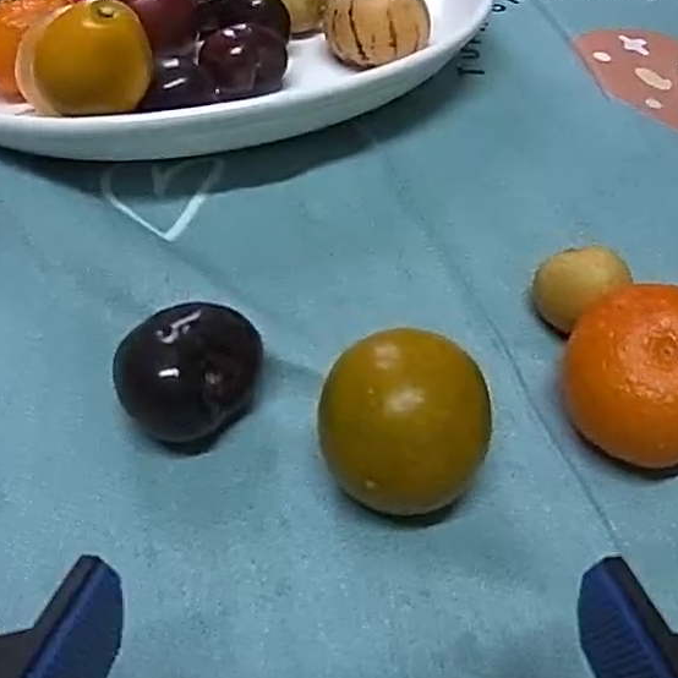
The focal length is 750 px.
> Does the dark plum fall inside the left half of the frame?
Yes.
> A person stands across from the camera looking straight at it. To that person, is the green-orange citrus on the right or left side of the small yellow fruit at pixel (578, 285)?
Right.
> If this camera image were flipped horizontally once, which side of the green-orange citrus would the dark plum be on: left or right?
Right.
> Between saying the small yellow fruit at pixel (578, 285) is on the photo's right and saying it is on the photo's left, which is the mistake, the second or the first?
The second.
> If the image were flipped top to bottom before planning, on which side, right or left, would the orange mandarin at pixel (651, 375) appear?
Right.
